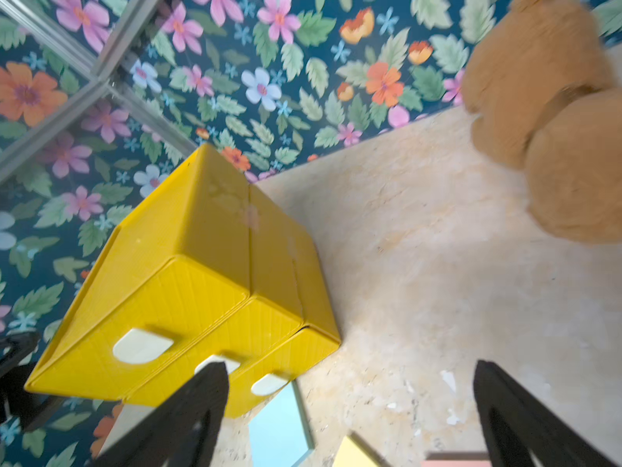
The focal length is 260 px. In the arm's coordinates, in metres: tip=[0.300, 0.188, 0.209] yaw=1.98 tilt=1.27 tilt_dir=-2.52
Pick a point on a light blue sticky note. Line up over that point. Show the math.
Light blue sticky note: at (278, 427)
Going straight down, the gripper lands at: (475, 438)
Error right in the image ≈ -0.216 m
Error up in the image ≈ 0.019 m
Image right, in the arm's axes = (cos(yaw), sin(yaw)) = (cos(1.98), sin(1.98)) = (-0.398, 0.917)
Image up, in the arm's axes = (-sin(yaw), cos(yaw)) = (-0.917, -0.398)
Move = error right · image right + error up · image up = -0.216 · (-0.398, 0.917) + 0.019 · (-0.917, -0.398) = (0.069, -0.206) m
Goal = tip + move = (0.300, 0.188) + (0.069, -0.206) = (0.369, -0.018) m
Distance to move = √(0.069² + (-0.206)²) = 0.217 m
Lined up before moving (within 0.02 m)? 0.217 ≥ 0.02, so no
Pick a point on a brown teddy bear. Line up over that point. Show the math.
Brown teddy bear: at (607, 144)
Going straight down, the gripper lands at: (475, 438)
Error right in the image ≈ 0.161 m
Error up in the image ≈ 0.147 m
Image right, in the arm's axes = (cos(yaw), sin(yaw)) = (cos(1.98), sin(1.98)) = (-0.398, 0.917)
Image up, in the arm's axes = (-sin(yaw), cos(yaw)) = (-0.917, -0.398)
Move = error right · image right + error up · image up = 0.161 · (-0.398, 0.917) + 0.147 · (-0.917, -0.398) = (-0.199, 0.089) m
Goal = tip + move = (0.300, 0.188) + (-0.199, 0.089) = (0.101, 0.277) m
Distance to move = √((-0.199)² + 0.089²) = 0.218 m
Lined up before moving (within 0.02 m)? 0.218 ≥ 0.02, so no
